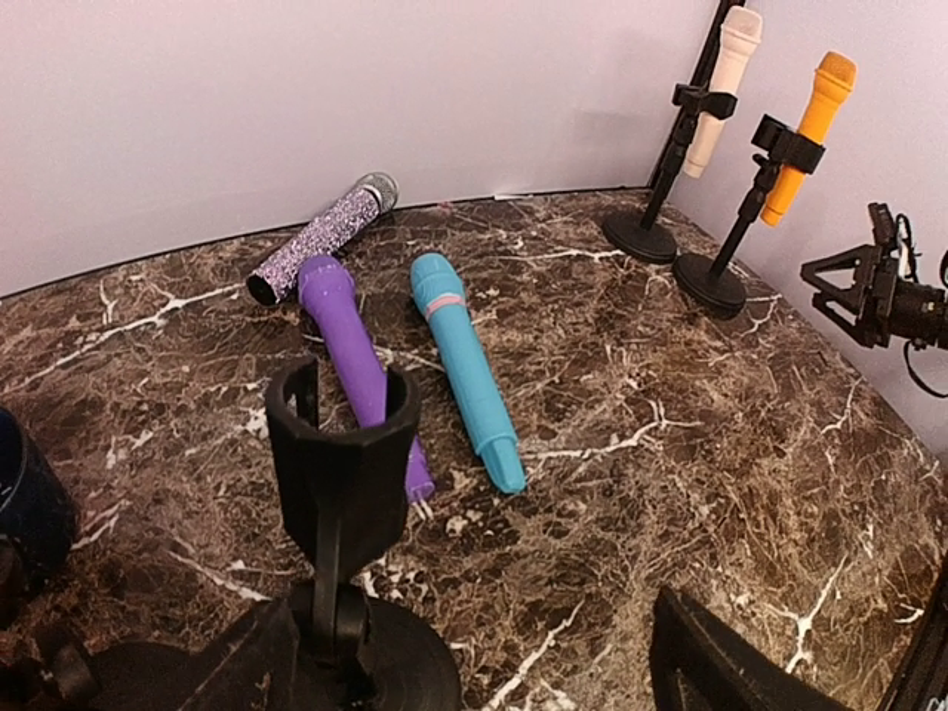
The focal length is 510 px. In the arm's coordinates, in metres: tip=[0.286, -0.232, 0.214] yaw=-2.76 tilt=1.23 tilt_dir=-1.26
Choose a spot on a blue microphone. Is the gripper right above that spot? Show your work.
Blue microphone: at (436, 282)
Where the gripper would land: below the picture
Offset right in the picture ≈ 0.005 m
Offset up in the picture ≈ 0.331 m
Picture right, in the arm's axes = (cos(yaw), sin(yaw)) = (cos(-2.76), sin(-2.76)) = (-0.928, -0.372)
Picture up, in the arm's axes = (-sin(yaw), cos(yaw)) = (0.372, -0.928)
Move = offset right · picture right + offset up · picture up = 0.005 · (-0.928, -0.372) + 0.331 · (0.372, -0.928) = (0.118, -0.309) m
Goal = tip + move = (0.286, -0.232) + (0.118, -0.309) = (0.404, -0.541) m
Length of the move = √(0.118² + (-0.309)²) = 0.331 m
Lined up (within 0.02 m)? 0.331 ≥ 0.02, so no
